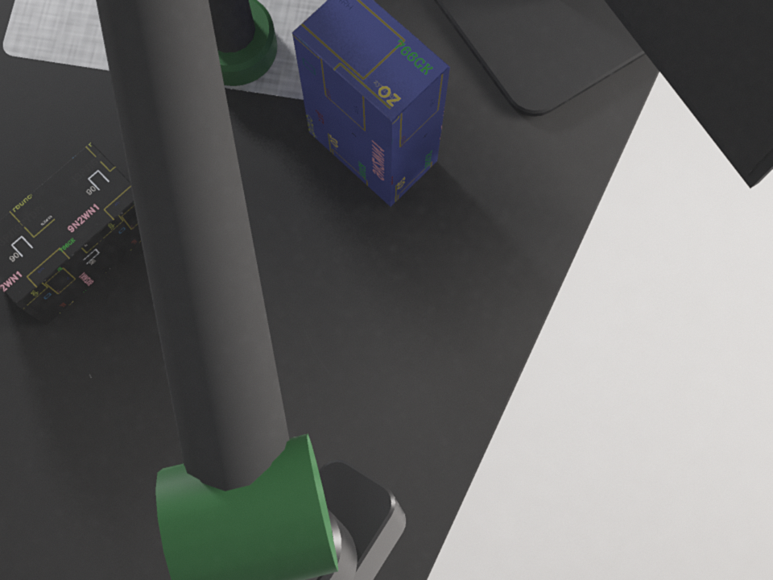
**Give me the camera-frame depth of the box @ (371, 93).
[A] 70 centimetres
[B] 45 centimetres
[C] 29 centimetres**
A

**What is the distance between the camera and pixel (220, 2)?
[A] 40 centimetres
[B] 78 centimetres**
B

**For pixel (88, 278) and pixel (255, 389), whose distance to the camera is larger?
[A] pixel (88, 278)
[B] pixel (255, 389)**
A

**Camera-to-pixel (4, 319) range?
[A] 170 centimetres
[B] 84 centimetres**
B

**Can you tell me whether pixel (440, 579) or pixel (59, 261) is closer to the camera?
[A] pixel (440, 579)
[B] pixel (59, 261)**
B

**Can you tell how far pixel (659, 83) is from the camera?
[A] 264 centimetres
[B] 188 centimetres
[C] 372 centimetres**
B

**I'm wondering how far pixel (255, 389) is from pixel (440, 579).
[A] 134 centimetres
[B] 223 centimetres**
A

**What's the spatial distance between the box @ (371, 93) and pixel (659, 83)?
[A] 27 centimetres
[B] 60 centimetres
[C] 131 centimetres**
C

